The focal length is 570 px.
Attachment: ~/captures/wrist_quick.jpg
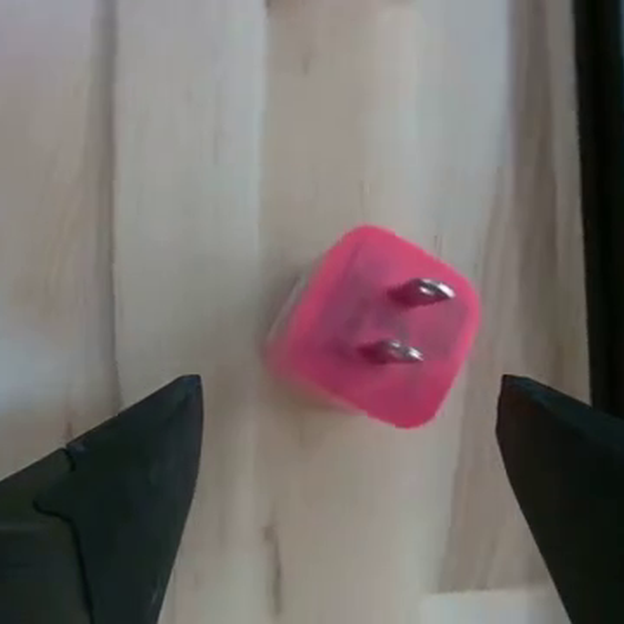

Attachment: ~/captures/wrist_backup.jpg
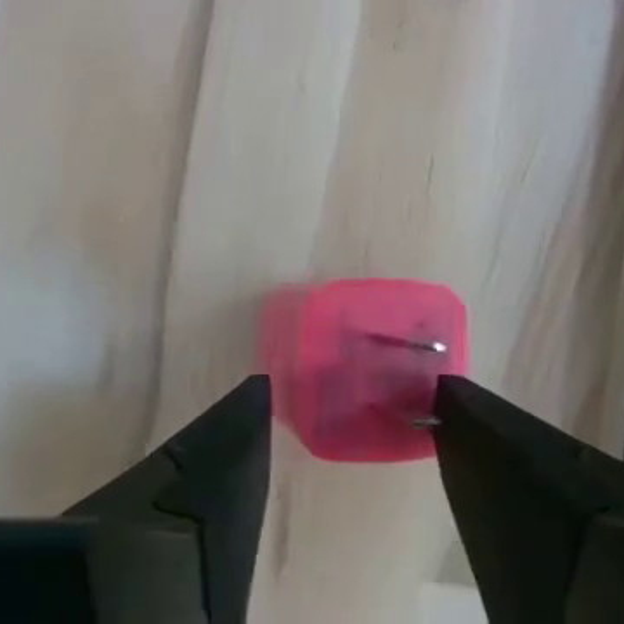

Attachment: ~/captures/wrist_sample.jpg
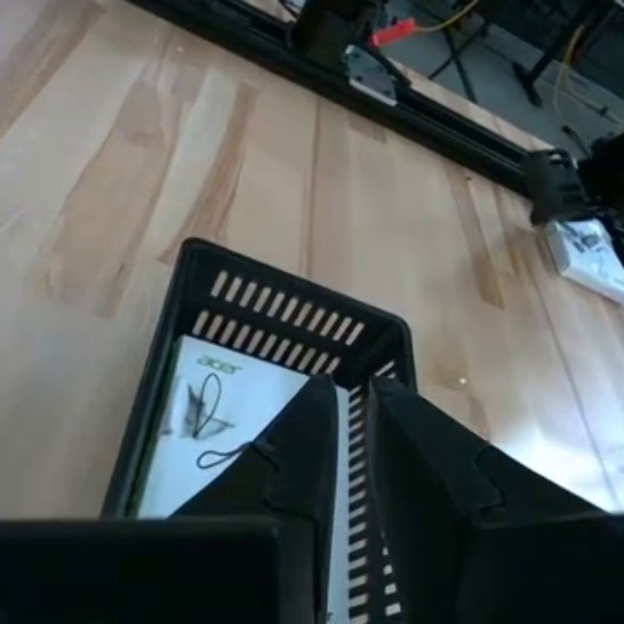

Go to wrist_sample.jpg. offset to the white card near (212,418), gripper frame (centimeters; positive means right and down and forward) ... [-5.0, 6.7, 10.3]
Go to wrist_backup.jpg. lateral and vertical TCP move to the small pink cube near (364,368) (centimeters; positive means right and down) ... [-0.1, -0.9]
